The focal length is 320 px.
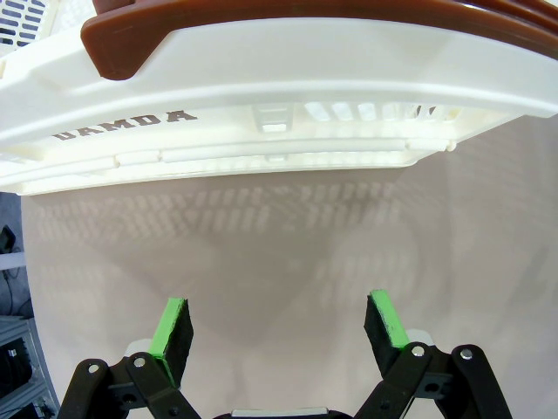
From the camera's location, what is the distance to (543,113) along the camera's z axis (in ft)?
0.26

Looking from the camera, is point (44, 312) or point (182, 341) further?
point (44, 312)

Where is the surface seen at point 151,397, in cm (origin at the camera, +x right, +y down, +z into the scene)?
(-3.6, 5.1, 7.4)

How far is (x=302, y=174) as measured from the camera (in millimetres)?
249

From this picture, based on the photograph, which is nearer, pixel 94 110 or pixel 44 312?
pixel 94 110

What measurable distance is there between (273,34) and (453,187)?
0.24 meters

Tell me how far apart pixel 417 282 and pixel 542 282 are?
161mm

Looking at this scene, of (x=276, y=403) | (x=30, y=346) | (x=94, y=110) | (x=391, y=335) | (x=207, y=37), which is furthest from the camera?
(x=30, y=346)

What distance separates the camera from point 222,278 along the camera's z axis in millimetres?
248

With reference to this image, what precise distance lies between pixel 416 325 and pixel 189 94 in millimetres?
253

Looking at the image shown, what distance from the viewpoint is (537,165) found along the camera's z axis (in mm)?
245

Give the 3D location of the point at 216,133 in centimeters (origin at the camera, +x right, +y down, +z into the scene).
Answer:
(-3.0, -4.0, 15.0)

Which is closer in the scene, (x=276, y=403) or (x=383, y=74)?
(x=383, y=74)

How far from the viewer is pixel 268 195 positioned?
0.815 feet

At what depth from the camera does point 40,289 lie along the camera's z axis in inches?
9.75

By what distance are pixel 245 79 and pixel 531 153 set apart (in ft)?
1.04

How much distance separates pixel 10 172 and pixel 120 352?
0.597 feet

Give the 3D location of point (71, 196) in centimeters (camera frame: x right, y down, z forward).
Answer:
(-19.2, -1.7, 25.1)

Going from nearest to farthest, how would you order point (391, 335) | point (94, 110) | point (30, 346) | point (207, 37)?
point (207, 37)
point (94, 110)
point (391, 335)
point (30, 346)

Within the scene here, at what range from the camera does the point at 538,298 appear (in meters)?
0.24

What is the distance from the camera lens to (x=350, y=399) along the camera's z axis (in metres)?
0.24

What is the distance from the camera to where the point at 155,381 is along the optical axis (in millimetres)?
81

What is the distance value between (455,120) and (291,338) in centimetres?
20.0
